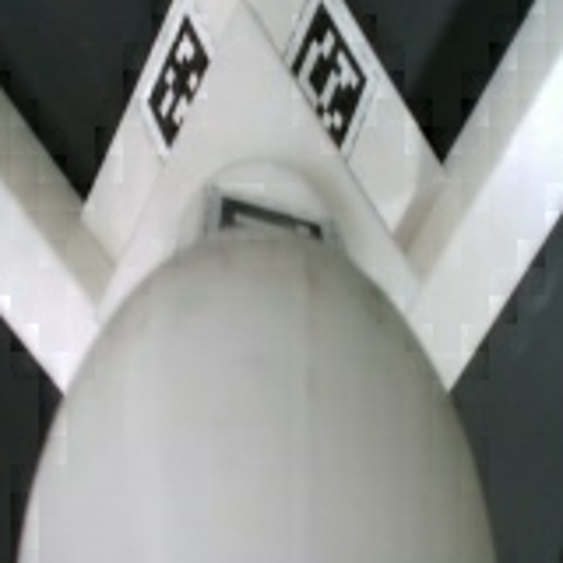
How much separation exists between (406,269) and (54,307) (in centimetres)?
10.3

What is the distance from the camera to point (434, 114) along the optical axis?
187 mm

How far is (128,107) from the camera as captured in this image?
0.605 ft

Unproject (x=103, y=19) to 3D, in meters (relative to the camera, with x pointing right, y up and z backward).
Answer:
(-0.057, 0.047, -0.179)

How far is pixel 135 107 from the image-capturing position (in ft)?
0.574

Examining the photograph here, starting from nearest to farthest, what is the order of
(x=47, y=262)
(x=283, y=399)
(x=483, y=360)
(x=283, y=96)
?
(x=283, y=399), (x=283, y=96), (x=47, y=262), (x=483, y=360)

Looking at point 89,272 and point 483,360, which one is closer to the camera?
point 89,272

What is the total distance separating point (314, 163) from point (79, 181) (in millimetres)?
100

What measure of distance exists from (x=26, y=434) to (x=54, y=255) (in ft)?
0.209

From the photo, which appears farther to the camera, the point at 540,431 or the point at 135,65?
the point at 540,431

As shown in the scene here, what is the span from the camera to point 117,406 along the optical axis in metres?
0.060

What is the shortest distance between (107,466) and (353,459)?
2.7 centimetres

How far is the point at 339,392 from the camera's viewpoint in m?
0.061

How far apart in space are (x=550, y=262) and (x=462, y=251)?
52 mm

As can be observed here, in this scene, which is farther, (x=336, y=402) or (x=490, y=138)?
(x=490, y=138)

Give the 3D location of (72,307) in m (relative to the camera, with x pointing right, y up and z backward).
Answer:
(-0.063, -0.004, -0.165)

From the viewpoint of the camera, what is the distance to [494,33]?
7.17 inches

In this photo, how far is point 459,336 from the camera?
0.170 m

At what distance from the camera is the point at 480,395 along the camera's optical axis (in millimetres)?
206

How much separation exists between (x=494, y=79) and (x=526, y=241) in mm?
36

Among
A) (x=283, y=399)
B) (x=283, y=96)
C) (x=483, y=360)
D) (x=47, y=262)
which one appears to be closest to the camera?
(x=283, y=399)

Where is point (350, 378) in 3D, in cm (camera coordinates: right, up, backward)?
(0.8, -0.6, -6.2)

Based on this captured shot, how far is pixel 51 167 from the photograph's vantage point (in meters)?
0.184
